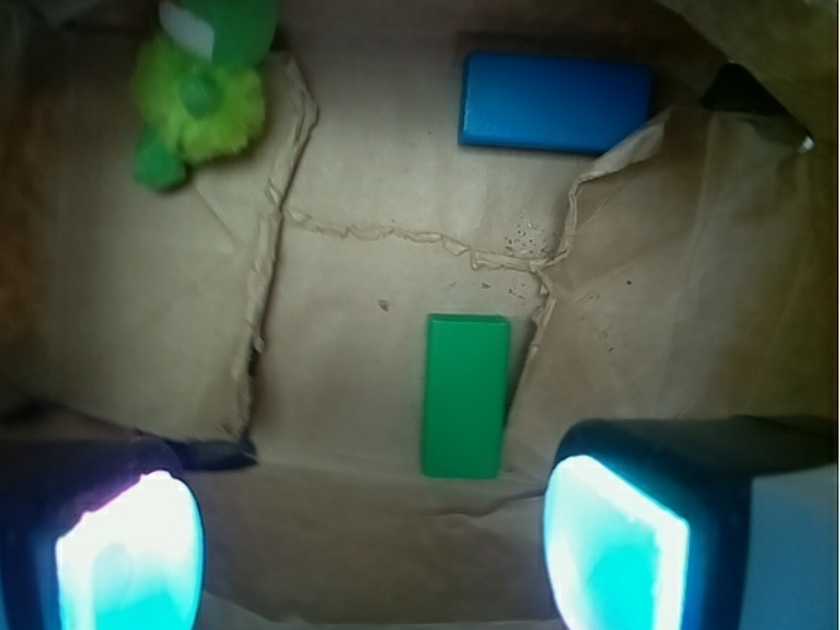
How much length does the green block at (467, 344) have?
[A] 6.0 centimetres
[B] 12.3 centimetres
A
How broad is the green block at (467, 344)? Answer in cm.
2.9 centimetres
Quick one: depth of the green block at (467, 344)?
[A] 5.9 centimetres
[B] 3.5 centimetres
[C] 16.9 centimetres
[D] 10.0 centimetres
C
